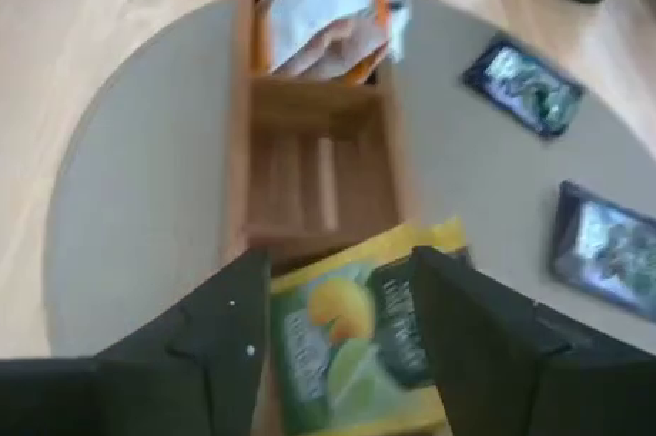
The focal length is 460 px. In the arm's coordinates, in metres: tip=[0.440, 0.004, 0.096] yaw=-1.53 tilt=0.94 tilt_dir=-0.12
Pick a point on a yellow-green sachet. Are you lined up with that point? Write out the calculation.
Yellow-green sachet: pixel (348, 341)
Where the gripper would land if it went straight down: (282, 347)
Offset right in the image ~ 0.022 m
Offset up in the image ~ 0.000 m
Image right, in the arm's axes = (cos(yaw), sin(yaw)) = (cos(-1.53), sin(-1.53)) = (0.041, -0.999)
Image up, in the arm's axes = (-sin(yaw), cos(yaw)) = (0.999, 0.041)
Move = offset right * image right + offset up * image up = 0.022 * (0.041, -0.999) + 0.000 * (0.999, 0.041) = (0.001, -0.022) m
Goal = tip + move = (0.440, 0.004) + (0.001, -0.022) = (0.441, -0.018) m
Length of the move = sqrt(0.001**2 + (-0.022)**2) = 0.022 m
Lined up (within 0.02 m)? 0.022 >= 0.02, so no
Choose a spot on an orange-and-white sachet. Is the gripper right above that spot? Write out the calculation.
Orange-and-white sachet: pixel (321, 13)
Where the gripper would land if it went straight down: (282, 347)
Offset right in the image ~ 0.003 m
Offset up in the image ~ 0.129 m
Image right, in the arm's axes = (cos(yaw), sin(yaw)) = (cos(-1.53), sin(-1.53)) = (0.041, -0.999)
Image up, in the arm's axes = (-sin(yaw), cos(yaw)) = (0.999, 0.041)
Move = offset right * image right + offset up * image up = 0.003 * (0.041, -0.999) + 0.129 * (0.999, 0.041) = (0.129, 0.002) m
Goal = tip + move = (0.440, 0.004) + (0.129, 0.002) = (0.569, 0.006) m
Length of the move = sqrt(0.129**2 + 0.002**2) = 0.129 m
Lined up (within 0.02 m)? 0.129 >= 0.02, so no
